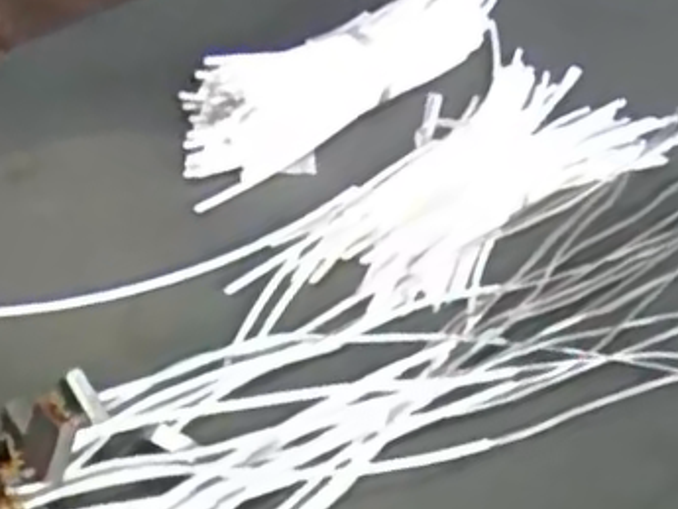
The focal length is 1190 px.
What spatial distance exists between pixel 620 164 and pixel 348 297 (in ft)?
0.827

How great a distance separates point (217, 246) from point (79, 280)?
0.089m

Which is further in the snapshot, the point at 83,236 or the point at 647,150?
the point at 647,150

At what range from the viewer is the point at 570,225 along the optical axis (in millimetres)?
781

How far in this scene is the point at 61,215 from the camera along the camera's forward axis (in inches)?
29.75

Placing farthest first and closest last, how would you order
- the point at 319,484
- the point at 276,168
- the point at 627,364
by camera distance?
1. the point at 276,168
2. the point at 627,364
3. the point at 319,484

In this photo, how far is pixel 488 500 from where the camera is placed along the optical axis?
0.611 metres

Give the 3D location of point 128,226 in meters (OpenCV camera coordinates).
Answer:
(-0.134, -0.018, 0.753)

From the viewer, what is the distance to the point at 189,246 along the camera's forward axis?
2.434 feet

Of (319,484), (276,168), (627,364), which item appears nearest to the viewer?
(319,484)

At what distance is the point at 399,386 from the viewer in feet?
2.058

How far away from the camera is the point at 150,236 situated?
745 mm

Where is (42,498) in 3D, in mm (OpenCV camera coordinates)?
(-141, 116, 557)

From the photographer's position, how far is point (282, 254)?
738mm

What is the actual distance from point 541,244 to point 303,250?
148mm

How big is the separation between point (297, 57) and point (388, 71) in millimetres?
66

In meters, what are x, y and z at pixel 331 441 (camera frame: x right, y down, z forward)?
(-0.004, 0.094, 0.604)

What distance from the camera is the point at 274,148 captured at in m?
0.815

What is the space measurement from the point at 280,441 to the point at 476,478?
10.4 cm

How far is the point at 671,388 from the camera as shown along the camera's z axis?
2.231 ft

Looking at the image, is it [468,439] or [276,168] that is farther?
[276,168]

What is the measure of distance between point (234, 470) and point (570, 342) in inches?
8.60

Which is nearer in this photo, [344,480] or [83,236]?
[344,480]
